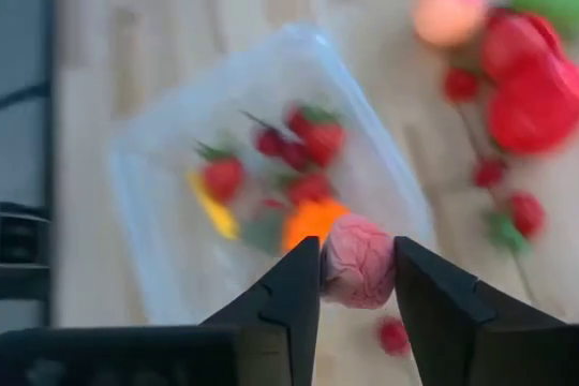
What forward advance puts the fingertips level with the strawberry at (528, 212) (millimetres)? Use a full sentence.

Counting only the direction the gripper points, the strawberry at (528, 212) is ahead of the jaw tips by 94 millimetres.

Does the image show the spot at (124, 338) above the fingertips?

No.

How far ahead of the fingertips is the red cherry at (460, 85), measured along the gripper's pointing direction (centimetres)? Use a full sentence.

Along the gripper's pointing direction, the red cherry at (460, 85) lies ahead of the fingertips by 16.5 centimetres.

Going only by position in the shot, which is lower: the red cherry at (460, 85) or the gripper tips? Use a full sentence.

The gripper tips are lower in the shot.

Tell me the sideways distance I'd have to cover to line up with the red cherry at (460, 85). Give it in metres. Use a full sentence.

Seen from the wrist camera, the red cherry at (460, 85) is offset from the fingertips by 0.081 metres right.

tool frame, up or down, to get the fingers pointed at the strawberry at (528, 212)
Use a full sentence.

In the gripper's frame, the vertical direction toward the strawberry at (528, 212) is down.

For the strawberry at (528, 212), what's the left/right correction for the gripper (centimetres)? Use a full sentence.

To be in line with the strawberry at (528, 212), the fingertips should slide 10.6 centimetres right.

